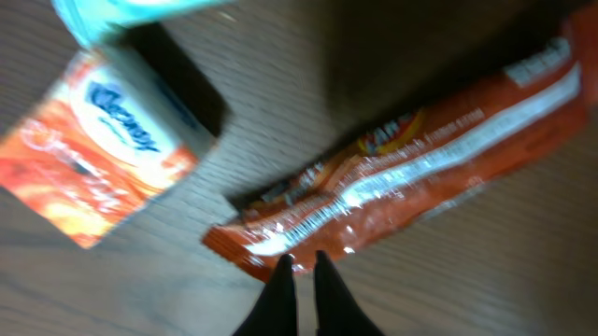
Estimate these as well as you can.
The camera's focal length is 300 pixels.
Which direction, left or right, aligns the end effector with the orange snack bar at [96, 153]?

From what I can see, left.

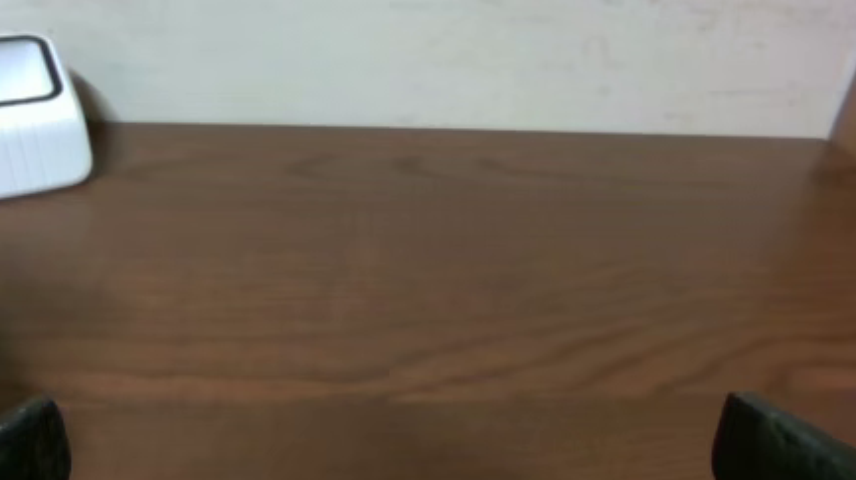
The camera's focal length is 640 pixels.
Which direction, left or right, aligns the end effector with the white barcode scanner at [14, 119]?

From what I can see, left.

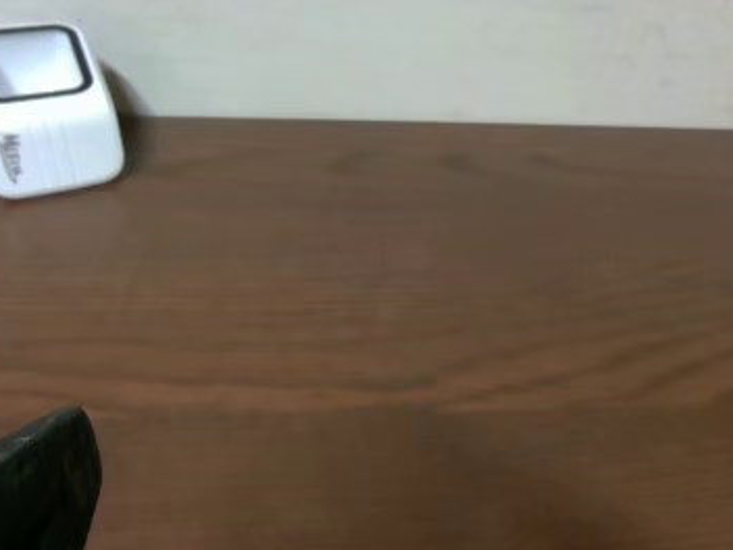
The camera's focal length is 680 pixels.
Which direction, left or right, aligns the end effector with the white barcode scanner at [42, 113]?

From what I can see, left.

